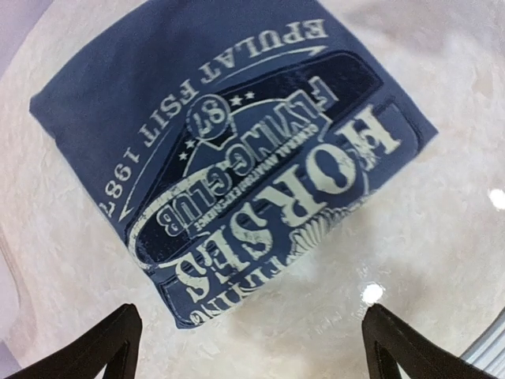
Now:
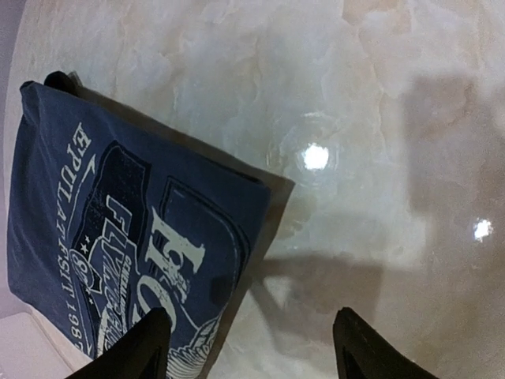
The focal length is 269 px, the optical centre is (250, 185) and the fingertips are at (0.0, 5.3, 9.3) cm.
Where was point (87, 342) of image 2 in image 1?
[128, 204]
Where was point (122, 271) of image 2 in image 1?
[298, 134]
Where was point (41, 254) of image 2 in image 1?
[139, 83]
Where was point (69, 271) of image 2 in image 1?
[175, 115]
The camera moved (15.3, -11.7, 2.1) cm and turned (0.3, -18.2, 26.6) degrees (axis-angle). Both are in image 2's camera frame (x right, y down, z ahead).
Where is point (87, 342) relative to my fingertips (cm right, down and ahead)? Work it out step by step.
Match in image 1: (128, 204)
Lens distortion: too large to triangulate
Depth: about 21.2 cm
Right of the camera: about -17.0 cm
Down from the camera: about 16.3 cm
Offset = (right, down, depth) - fingertips = (-17.0, 16.3, 21.2) - (0.0, 5.3, 9.3) = (-17.0, 11.0, 11.9) cm
Is that point where the fingertips would close? no
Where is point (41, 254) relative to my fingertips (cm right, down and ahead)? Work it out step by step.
Match in image 1: (139, 83)
Lens distortion: too large to triangulate
Depth: about 20.6 cm
Right of the camera: about -20.9 cm
Down from the camera: about 6.9 cm
Offset = (right, down, depth) - fingertips = (-20.9, 6.9, 20.6) - (0.0, 5.3, 9.3) = (-20.9, 1.6, 11.3) cm
Is that point where the fingertips would close? no
